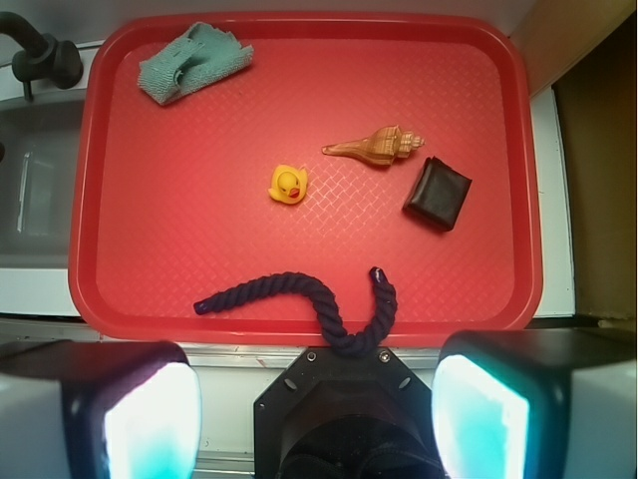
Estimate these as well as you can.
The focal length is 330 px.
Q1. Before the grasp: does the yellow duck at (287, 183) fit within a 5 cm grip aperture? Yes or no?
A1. yes

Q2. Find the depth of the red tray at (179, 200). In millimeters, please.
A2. 297 mm

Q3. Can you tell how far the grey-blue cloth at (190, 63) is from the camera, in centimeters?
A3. 29.7 cm

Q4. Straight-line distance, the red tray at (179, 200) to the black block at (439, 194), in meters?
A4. 0.226 m

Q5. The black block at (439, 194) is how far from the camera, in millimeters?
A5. 270 mm

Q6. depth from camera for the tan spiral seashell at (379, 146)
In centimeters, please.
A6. 27.4 cm

